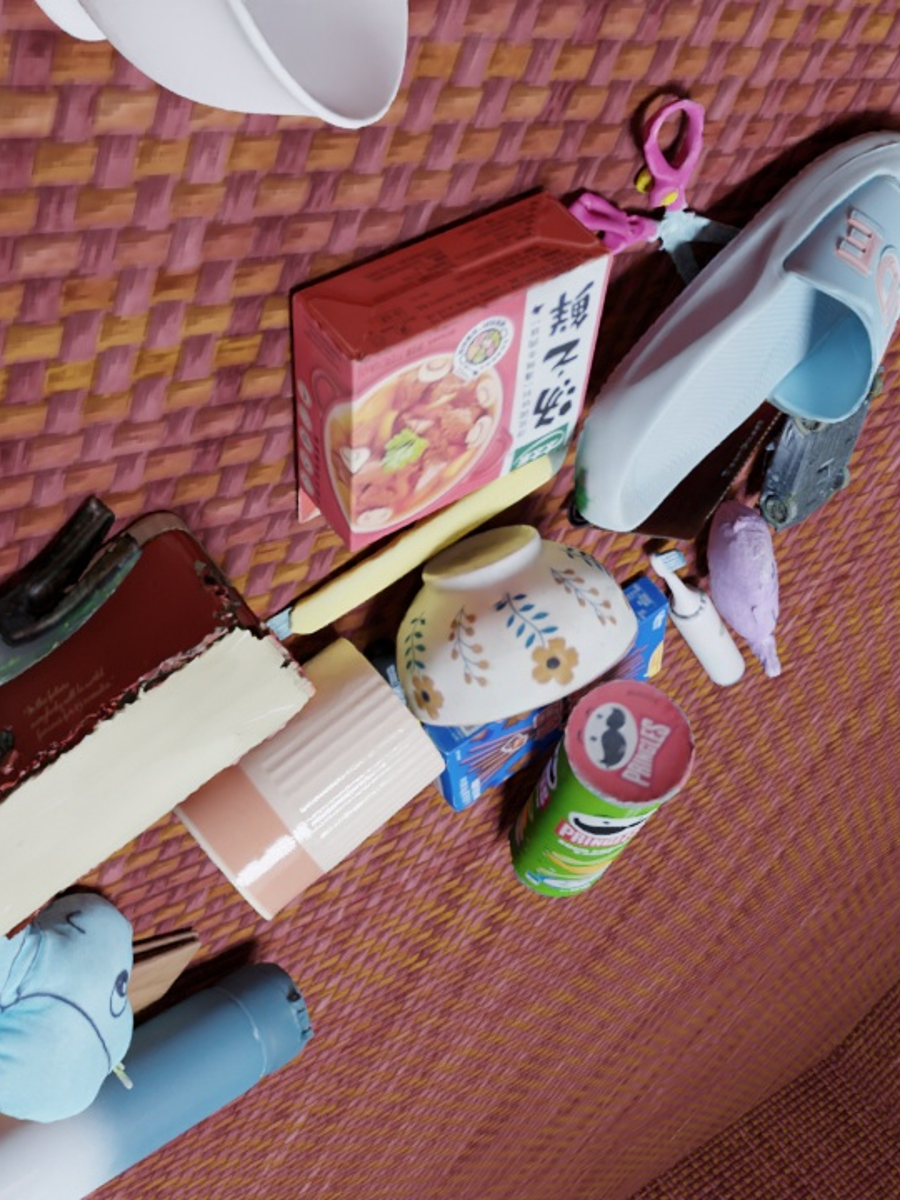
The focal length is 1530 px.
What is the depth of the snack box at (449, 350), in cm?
58.5
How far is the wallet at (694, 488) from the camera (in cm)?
78.3
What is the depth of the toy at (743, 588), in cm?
88.4
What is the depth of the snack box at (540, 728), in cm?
87.9
